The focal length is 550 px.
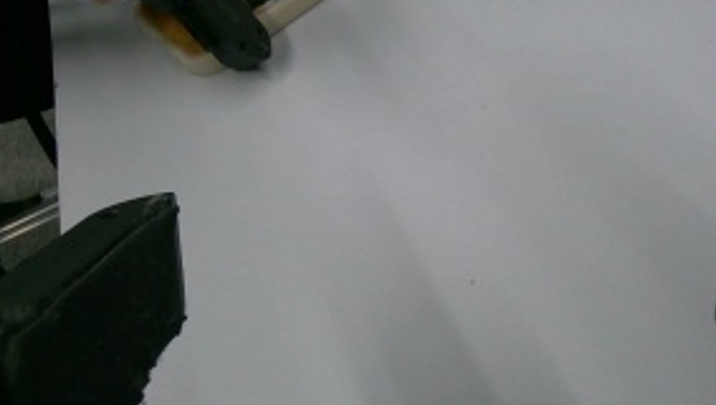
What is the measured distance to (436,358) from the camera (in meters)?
0.163

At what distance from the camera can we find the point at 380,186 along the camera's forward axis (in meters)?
0.204

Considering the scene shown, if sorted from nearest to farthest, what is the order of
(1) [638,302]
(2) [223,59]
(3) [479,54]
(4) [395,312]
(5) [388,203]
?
1. (1) [638,302]
2. (4) [395,312]
3. (5) [388,203]
4. (3) [479,54]
5. (2) [223,59]

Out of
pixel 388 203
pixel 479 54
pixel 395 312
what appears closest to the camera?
pixel 395 312

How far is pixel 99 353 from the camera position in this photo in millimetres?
71

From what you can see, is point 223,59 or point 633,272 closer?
point 633,272

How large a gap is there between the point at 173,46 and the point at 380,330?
184mm

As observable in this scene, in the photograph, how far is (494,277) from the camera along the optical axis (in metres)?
0.170

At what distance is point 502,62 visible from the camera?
219 mm

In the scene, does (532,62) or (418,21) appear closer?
(532,62)

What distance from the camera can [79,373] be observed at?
67 mm

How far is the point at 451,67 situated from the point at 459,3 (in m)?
0.042

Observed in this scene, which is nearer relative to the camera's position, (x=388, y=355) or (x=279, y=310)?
(x=388, y=355)

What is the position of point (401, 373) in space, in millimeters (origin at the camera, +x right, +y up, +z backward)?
(13, -50, -164)

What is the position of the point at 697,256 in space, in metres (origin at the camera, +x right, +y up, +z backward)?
(0.099, -0.016, -0.155)

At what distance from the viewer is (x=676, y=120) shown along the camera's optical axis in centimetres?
18.1

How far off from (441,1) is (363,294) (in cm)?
14.9

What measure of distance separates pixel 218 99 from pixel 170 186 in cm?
4.9

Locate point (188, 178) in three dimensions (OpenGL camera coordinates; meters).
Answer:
(-0.071, 0.010, -0.237)

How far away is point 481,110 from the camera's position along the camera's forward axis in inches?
8.22

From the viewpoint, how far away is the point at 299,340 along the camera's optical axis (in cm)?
17.9

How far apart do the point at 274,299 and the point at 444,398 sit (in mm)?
67

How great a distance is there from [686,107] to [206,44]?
0.647 feet
